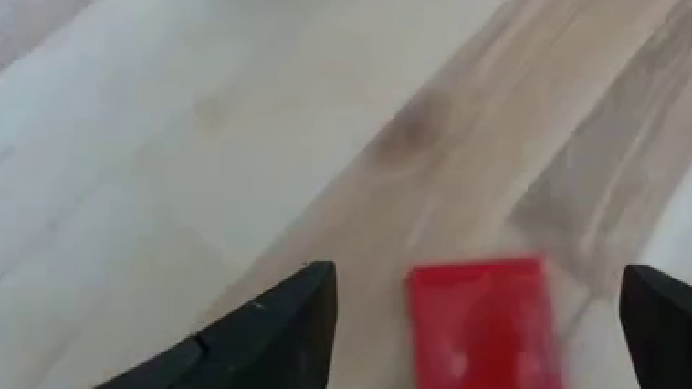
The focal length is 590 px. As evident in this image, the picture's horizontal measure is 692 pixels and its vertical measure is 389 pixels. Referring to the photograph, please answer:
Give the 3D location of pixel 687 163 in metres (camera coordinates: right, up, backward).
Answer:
(0.106, 0.010, -0.172)

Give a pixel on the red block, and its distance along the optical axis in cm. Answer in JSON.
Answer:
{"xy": [492, 377], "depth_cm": 14.9}

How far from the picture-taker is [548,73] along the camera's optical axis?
17.9 centimetres

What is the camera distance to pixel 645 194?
168mm

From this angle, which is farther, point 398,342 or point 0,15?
point 0,15

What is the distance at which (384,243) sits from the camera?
163mm

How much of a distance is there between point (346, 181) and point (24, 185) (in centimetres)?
8.3

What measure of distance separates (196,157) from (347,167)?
0.04 meters

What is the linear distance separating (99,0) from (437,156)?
10.9 cm

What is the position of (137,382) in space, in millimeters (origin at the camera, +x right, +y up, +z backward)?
(-22, -20, -67)

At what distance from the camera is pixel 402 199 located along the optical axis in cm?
16.6

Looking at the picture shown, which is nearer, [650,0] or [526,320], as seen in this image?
[526,320]

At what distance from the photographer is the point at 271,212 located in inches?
6.48

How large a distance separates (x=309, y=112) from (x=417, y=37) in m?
0.04

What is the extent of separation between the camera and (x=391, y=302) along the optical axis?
15.8 cm

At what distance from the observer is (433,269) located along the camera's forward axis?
159mm

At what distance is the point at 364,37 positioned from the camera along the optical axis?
0.18 metres
